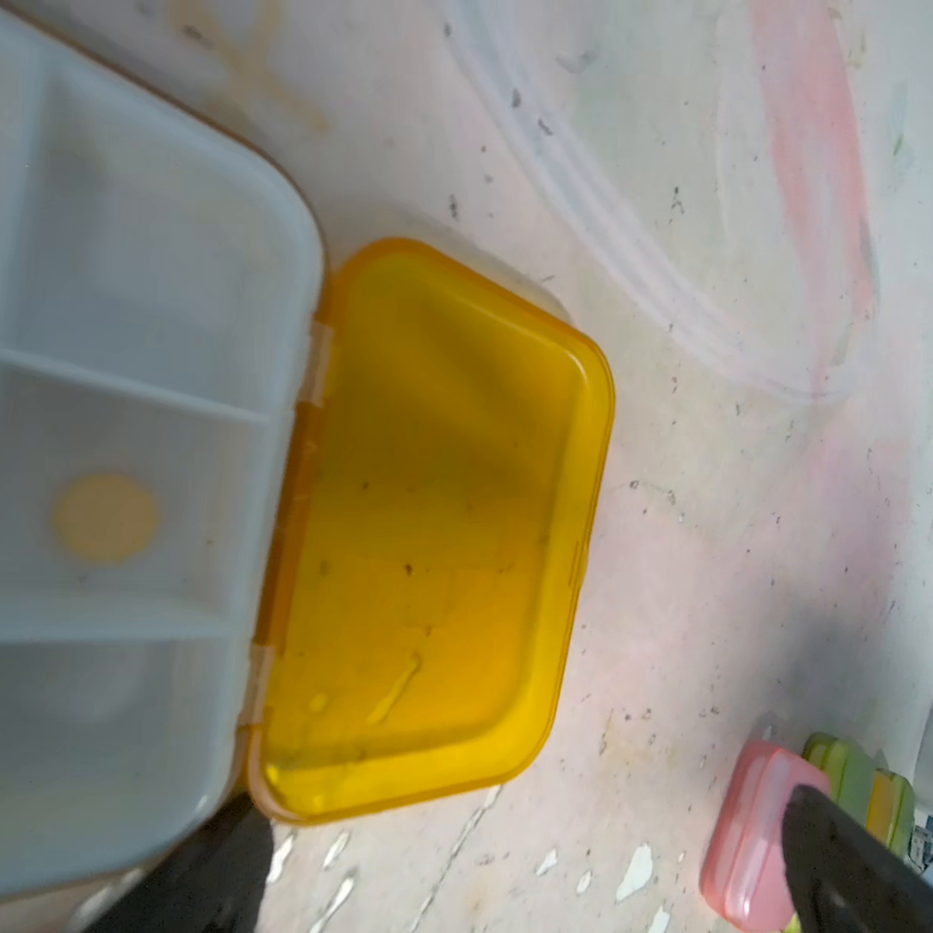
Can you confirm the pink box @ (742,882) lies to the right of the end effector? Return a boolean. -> true
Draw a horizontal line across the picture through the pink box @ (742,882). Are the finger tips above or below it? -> above
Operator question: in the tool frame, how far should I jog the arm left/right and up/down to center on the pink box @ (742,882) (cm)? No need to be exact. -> 9 cm right / 14 cm down
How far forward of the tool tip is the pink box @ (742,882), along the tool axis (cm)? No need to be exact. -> 6 cm
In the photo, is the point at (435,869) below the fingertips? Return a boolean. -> true
